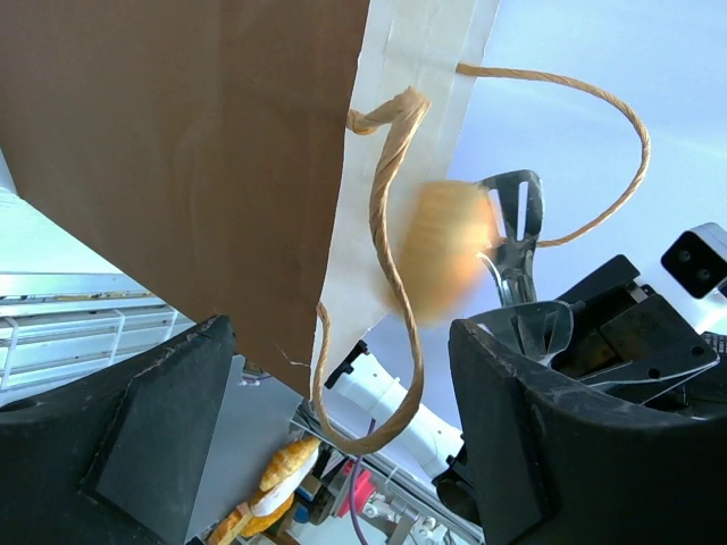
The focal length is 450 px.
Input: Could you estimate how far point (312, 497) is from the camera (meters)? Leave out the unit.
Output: 1.983
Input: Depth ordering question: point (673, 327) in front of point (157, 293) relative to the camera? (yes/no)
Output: No.
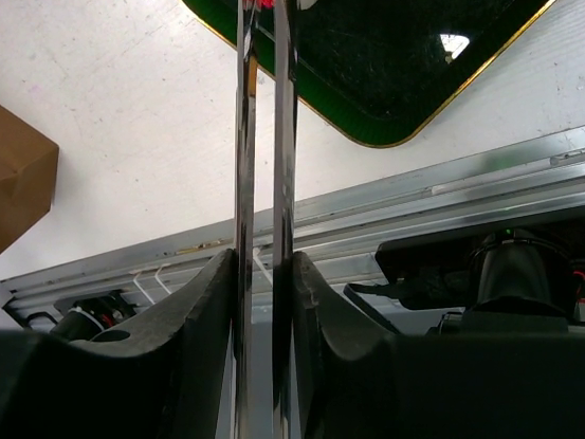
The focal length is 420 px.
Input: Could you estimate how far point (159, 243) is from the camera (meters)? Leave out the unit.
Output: 0.470
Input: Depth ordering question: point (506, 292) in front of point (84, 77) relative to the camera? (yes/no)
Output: Yes.
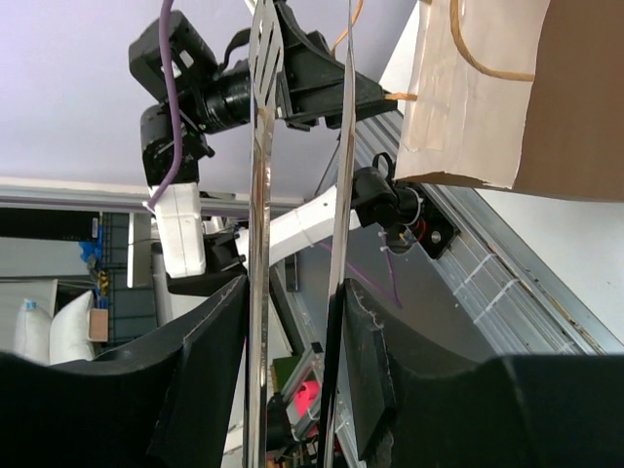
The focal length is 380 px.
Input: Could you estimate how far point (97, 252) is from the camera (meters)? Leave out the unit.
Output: 2.655
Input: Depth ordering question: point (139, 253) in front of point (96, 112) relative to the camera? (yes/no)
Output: No.
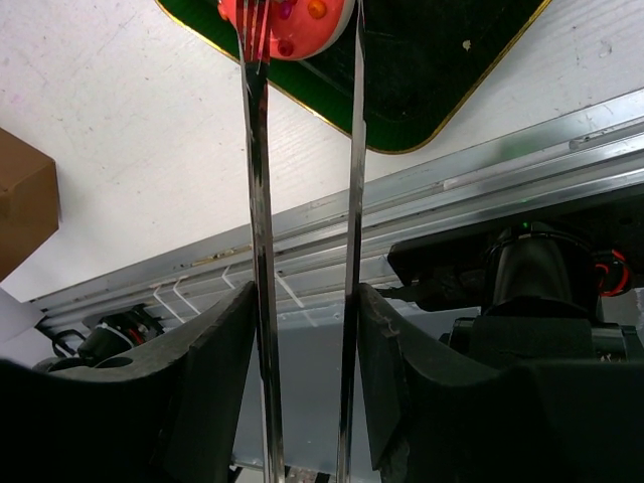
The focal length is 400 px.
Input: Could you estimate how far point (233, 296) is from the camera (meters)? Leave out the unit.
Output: 0.128
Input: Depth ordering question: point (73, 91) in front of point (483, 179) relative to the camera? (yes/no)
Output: No.
